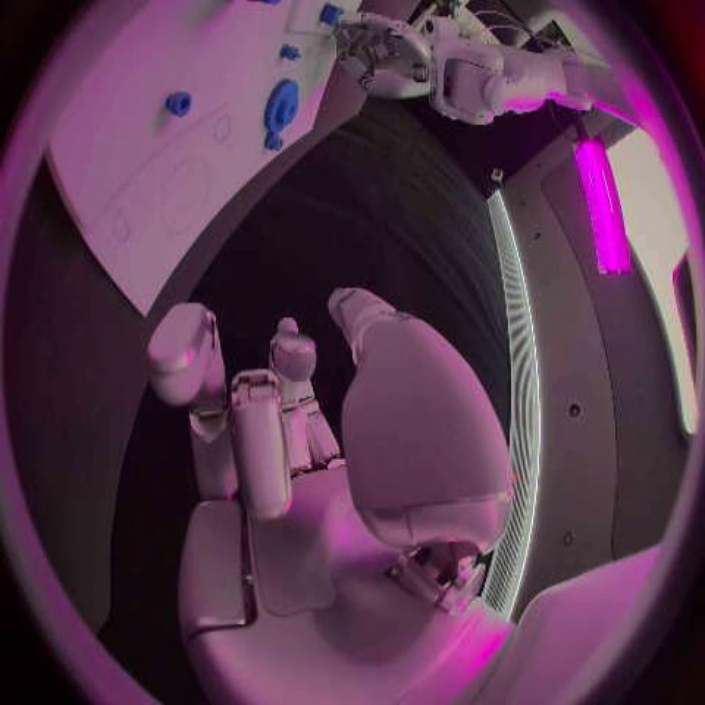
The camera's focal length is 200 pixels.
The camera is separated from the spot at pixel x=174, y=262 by 16 cm.
